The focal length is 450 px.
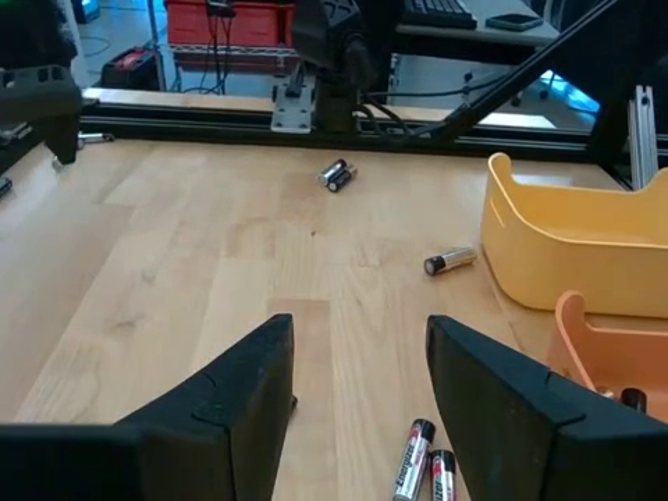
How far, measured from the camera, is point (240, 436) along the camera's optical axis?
60mm

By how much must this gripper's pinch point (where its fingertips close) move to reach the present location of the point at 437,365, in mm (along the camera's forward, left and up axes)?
(-11, -14, -5)

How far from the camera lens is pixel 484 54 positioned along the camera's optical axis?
0.97 metres

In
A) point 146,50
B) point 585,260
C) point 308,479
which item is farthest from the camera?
point 146,50

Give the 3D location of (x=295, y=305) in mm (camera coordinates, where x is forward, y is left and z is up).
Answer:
(354, 30, -43)

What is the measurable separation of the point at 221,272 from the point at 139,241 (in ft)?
0.29

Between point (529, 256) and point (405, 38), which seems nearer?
point (529, 256)

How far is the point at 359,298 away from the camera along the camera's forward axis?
1.199ft

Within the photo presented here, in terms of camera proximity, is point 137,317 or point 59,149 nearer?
point 137,317

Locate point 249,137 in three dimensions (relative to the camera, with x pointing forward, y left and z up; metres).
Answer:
(0.576, 0.108, 0.145)

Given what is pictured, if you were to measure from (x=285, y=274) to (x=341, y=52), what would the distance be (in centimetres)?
29.2

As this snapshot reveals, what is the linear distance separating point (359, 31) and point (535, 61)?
0.21 metres

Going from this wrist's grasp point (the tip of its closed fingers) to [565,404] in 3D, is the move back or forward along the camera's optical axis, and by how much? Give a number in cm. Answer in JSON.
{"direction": "back", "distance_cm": 4.6}

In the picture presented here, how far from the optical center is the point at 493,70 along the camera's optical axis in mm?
1043

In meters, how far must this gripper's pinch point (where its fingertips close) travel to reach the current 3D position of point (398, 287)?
0.28

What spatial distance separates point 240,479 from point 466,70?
1141 millimetres

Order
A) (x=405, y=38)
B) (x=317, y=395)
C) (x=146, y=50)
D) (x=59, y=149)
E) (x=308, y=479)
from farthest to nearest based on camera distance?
(x=146, y=50) → (x=405, y=38) → (x=59, y=149) → (x=317, y=395) → (x=308, y=479)

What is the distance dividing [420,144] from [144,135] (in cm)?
35.5

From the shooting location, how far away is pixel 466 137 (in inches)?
24.06

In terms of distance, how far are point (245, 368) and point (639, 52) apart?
64.1cm

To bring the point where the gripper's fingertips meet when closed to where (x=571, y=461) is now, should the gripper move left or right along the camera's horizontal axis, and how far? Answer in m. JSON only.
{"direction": "right", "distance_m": 0.021}

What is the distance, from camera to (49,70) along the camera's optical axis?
1.041 feet

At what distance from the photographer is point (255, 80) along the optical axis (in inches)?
96.03

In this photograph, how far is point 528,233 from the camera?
1.089 ft

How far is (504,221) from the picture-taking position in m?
0.36

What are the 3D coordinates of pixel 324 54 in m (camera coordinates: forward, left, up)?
(0.511, 0.010, 0.221)

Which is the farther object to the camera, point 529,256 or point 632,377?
point 529,256
